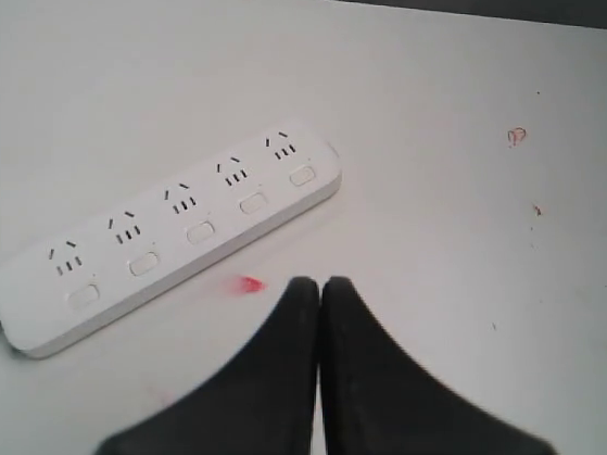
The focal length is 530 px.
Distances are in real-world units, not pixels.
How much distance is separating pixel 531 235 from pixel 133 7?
407 millimetres

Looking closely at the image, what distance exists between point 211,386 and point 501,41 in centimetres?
48.7

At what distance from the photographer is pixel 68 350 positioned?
0.373 metres

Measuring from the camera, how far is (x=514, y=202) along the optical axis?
1.356ft

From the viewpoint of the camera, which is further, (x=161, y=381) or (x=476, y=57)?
(x=476, y=57)

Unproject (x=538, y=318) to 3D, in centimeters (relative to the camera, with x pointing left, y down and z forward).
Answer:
(-16.3, 6.3, 37.7)

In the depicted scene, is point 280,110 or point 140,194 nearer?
point 140,194

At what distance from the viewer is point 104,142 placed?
439mm

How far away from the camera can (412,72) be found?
46.6 centimetres

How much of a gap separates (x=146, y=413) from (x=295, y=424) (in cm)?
32.5

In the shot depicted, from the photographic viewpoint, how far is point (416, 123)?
444 millimetres

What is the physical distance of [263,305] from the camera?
38.3 cm

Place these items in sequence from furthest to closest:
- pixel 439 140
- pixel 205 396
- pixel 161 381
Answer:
pixel 439 140 → pixel 161 381 → pixel 205 396

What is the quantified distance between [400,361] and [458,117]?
1.305 feet

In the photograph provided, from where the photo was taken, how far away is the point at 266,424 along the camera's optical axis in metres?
0.062

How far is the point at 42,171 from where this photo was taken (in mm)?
429

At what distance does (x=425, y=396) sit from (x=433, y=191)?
361mm

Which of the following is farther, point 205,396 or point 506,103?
point 506,103

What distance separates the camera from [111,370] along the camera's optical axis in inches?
14.45

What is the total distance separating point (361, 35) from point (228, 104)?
14.1cm

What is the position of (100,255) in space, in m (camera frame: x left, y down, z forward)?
(0.136, 0.019, 0.366)

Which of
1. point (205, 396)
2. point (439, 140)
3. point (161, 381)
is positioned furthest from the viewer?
point (439, 140)

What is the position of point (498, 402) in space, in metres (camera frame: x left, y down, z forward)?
(-0.127, 0.113, 0.355)
